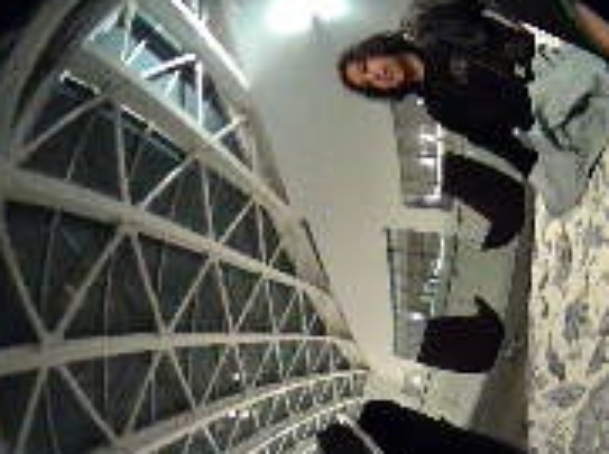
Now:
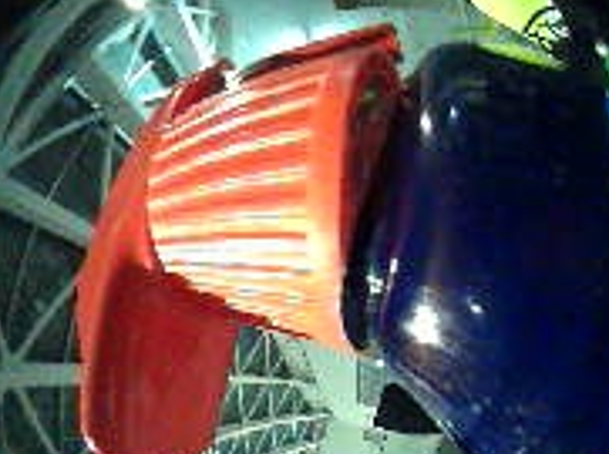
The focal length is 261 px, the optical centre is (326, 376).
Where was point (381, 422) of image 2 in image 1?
[425, 360]
